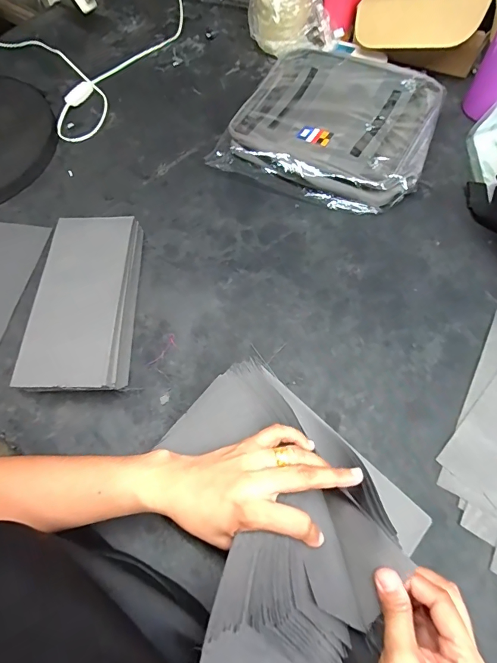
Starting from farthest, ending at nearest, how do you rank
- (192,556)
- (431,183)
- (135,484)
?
(431,183), (192,556), (135,484)

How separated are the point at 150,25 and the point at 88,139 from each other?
31.6cm

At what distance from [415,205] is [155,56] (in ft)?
1.836

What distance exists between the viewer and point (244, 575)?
0.289m

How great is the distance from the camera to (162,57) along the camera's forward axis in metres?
0.702

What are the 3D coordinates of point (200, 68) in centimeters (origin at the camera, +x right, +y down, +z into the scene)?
(-8.8, -48.5, 69.2)

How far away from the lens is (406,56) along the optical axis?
62.1 centimetres

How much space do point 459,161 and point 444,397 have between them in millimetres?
364

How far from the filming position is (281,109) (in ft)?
1.943

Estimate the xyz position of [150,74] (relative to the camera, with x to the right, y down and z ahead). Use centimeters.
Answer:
(-18.0, -47.5, 69.0)

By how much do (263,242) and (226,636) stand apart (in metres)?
0.419

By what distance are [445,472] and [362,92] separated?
1.719 ft

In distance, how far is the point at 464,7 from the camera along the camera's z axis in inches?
21.64

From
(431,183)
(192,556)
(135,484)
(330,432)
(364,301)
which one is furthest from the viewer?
(431,183)

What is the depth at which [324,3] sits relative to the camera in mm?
639

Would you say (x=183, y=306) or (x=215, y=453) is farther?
(x=183, y=306)

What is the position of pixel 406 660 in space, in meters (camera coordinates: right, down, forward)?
(0.104, 0.217, 0.276)

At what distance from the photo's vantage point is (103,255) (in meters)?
0.455

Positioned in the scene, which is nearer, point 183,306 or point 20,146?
point 183,306

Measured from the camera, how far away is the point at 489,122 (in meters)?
0.574

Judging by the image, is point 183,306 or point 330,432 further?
point 183,306

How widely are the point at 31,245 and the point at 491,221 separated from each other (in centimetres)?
62.5

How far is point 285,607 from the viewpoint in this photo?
0.269m
